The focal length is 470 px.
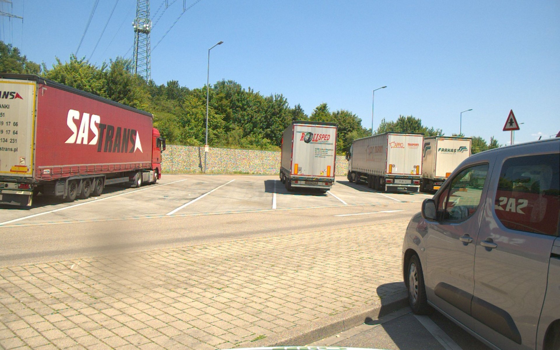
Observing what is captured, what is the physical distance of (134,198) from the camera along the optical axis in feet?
65.8

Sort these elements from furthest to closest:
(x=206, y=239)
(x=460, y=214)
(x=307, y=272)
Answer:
1. (x=206, y=239)
2. (x=307, y=272)
3. (x=460, y=214)

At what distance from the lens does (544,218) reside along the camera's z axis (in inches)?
126

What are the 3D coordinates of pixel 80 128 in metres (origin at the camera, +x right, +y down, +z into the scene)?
(-7.70, -1.56, 17.73)

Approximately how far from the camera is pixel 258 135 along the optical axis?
57.8 metres

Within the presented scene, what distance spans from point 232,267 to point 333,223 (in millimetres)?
7098

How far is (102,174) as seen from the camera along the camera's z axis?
20361 millimetres

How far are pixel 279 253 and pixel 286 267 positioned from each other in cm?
100

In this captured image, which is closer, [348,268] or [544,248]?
[544,248]

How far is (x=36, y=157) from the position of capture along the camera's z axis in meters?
14.6

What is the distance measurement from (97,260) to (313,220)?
8391mm

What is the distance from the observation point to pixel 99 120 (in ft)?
64.5

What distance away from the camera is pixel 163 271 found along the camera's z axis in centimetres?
631

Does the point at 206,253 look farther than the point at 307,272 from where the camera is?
Yes

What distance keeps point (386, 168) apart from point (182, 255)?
2843 cm

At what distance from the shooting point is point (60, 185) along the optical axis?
16613mm

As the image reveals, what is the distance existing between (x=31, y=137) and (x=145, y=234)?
6.45 metres

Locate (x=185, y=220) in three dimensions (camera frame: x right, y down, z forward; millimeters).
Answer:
(-2908, 1358, 13843)

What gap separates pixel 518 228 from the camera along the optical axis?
132 inches

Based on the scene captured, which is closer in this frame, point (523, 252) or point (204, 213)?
point (523, 252)

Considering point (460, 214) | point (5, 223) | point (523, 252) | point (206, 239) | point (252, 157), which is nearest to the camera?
point (523, 252)

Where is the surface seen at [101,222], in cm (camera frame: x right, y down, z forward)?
(-514, 134, 1327)

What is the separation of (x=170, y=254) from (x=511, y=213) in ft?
17.8
